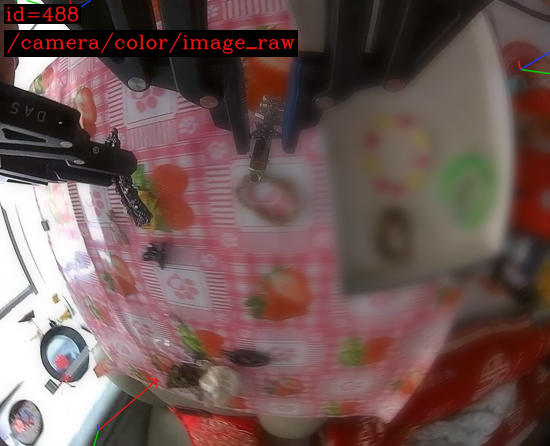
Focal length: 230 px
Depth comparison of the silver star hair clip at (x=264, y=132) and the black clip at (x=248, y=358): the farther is the black clip.
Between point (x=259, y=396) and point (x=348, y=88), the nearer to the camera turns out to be point (x=348, y=88).
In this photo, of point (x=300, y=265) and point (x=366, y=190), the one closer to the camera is point (x=366, y=190).
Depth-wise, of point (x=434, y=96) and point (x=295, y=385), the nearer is point (x=434, y=96).
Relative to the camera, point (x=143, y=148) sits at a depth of twenty-two centimetres.
